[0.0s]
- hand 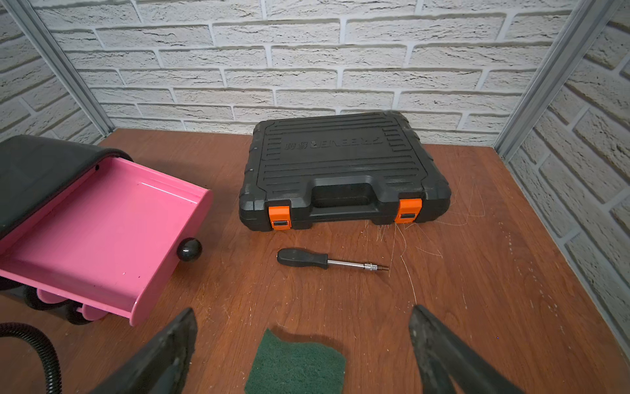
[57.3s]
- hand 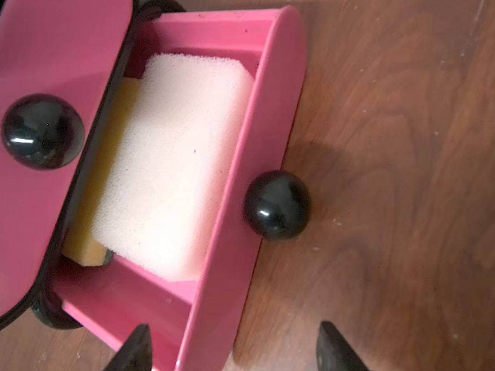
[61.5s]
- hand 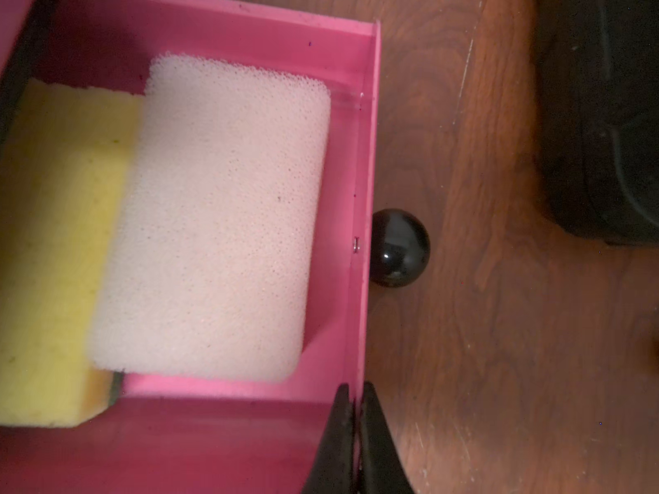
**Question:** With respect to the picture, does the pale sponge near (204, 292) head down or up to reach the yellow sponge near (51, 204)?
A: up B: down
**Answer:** A

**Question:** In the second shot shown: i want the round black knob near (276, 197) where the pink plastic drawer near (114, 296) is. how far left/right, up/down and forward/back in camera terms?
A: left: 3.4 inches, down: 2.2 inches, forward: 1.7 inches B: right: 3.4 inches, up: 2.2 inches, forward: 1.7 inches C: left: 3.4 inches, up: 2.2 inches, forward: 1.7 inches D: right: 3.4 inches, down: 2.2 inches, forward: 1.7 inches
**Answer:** A

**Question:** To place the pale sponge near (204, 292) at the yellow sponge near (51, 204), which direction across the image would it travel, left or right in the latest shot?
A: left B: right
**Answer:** A

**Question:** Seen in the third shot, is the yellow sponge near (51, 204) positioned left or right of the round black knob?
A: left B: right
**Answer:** A

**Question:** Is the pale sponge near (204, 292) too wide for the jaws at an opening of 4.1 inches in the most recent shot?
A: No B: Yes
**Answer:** A

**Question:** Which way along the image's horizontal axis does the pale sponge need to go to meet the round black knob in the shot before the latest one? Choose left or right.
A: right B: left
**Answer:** A

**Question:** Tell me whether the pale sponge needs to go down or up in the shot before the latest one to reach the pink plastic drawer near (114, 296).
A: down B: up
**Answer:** A

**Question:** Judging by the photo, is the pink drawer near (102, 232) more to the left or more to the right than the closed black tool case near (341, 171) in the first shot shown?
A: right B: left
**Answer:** B

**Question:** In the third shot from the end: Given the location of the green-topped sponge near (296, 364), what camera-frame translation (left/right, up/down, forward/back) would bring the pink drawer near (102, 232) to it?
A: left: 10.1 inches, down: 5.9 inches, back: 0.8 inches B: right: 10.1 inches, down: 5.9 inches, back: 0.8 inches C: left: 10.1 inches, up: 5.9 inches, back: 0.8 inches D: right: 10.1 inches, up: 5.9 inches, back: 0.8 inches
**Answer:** B

